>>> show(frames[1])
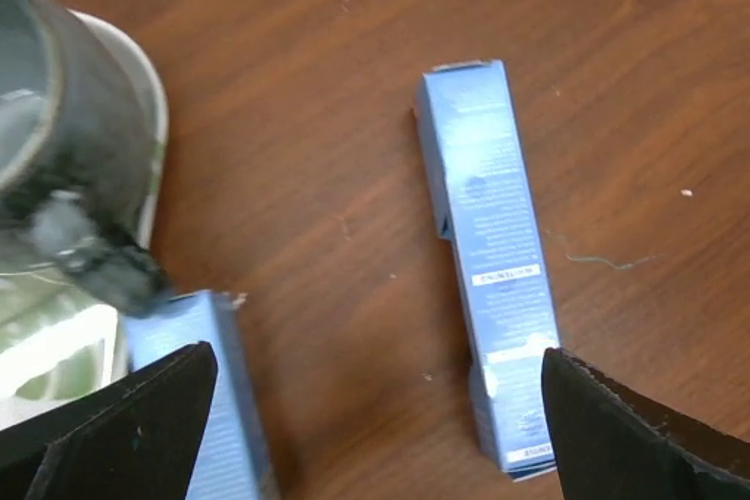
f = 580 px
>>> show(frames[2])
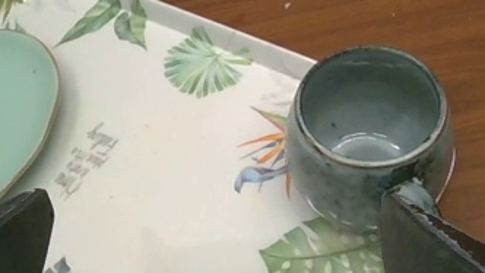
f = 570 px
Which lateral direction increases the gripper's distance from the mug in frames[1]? right
